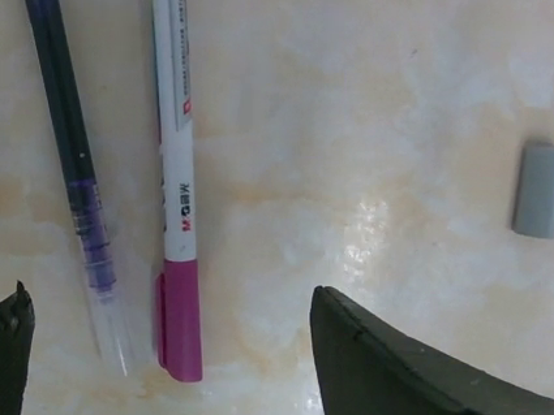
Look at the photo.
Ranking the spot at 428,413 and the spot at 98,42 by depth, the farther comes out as the spot at 98,42.
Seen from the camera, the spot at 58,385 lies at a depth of 0.181 meters.
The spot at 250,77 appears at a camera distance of 0.180 meters.
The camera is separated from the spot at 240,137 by 0.183 meters.
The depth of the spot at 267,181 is 0.188 meters.
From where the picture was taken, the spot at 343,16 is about 0.184 meters away.
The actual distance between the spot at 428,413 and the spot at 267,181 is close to 0.114 meters.
